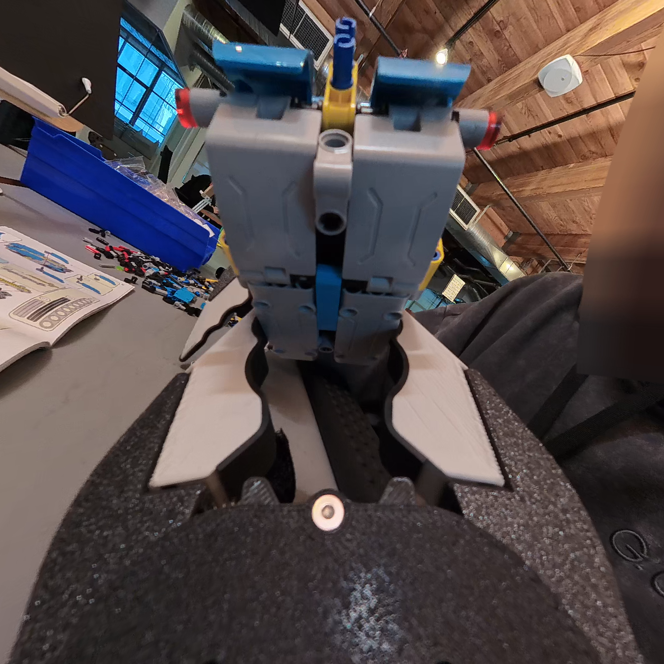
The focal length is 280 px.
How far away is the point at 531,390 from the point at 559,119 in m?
3.648

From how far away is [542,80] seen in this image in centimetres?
210.9

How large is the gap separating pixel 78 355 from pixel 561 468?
41.9 cm

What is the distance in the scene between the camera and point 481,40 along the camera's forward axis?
252.9 centimetres

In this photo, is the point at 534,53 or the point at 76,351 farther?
the point at 534,53

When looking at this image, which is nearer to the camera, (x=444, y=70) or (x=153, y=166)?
(x=444, y=70)

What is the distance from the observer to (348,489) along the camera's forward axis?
25.7 cm

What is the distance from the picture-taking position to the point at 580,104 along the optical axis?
2.494 meters

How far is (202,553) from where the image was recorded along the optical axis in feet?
0.152

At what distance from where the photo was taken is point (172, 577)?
0.044m

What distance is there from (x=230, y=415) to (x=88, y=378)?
19.4 centimetres

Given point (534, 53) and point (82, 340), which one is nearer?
point (82, 340)

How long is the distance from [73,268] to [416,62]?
1.309 ft

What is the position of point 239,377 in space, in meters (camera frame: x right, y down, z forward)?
(-0.029, 0.014, 0.087)

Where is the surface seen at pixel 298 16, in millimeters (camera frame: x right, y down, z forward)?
(-330, -3158, 2785)

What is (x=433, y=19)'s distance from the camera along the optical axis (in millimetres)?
2588

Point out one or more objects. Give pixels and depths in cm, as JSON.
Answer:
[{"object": "grey table", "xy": [90, 395], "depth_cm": 18.9}]

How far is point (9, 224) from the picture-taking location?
317 millimetres
